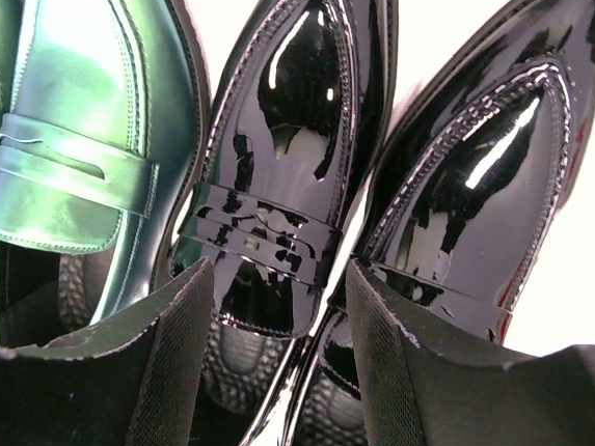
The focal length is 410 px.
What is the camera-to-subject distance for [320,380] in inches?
10.27

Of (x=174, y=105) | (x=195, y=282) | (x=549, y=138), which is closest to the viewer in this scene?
(x=195, y=282)

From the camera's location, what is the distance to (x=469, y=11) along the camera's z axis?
196 mm

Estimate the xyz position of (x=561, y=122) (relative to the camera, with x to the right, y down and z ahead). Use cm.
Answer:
(10.5, -4.0, 16.3)

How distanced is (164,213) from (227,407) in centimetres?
14.1

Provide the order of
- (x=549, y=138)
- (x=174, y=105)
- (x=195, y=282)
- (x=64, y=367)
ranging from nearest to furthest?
(x=64, y=367) < (x=195, y=282) < (x=549, y=138) < (x=174, y=105)

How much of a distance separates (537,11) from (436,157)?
6.6cm

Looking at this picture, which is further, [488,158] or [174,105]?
[174,105]

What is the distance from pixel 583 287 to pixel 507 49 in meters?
0.150

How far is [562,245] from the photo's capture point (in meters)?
0.228

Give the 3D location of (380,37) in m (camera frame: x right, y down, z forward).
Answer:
(0.037, -0.084, 0.183)

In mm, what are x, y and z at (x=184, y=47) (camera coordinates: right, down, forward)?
(-63, -97, 221)

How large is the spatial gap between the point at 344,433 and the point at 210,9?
27.6 cm

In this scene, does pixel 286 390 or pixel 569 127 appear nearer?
pixel 569 127

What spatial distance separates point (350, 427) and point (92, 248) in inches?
7.71

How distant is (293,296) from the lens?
0.609 feet

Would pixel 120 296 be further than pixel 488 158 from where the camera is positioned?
Yes

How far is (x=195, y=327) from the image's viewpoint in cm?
11.3

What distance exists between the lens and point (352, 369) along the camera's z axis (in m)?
0.184

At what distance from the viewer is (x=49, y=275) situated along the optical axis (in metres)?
0.270

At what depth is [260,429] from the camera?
0.709 feet

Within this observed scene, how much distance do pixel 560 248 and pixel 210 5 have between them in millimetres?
238

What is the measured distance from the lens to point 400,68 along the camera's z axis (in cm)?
21.3
